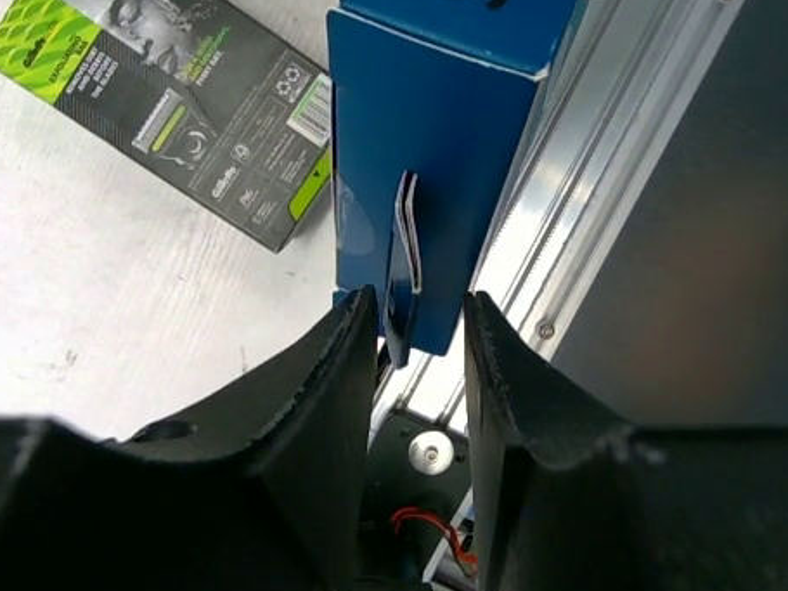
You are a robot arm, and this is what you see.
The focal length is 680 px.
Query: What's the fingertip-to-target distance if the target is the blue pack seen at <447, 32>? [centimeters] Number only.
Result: 6.7
